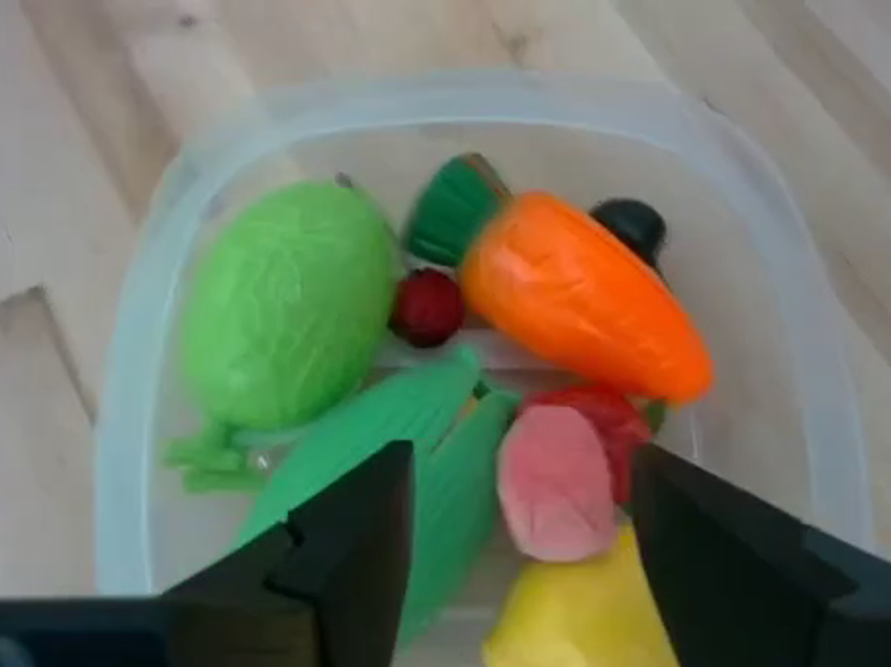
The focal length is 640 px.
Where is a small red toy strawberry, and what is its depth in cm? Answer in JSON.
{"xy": [427, 315], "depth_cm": 18.6}
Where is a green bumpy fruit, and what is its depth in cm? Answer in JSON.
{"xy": [292, 290], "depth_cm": 17.4}
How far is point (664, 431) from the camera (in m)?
0.204
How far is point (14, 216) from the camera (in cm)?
22.8
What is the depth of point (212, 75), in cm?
25.0
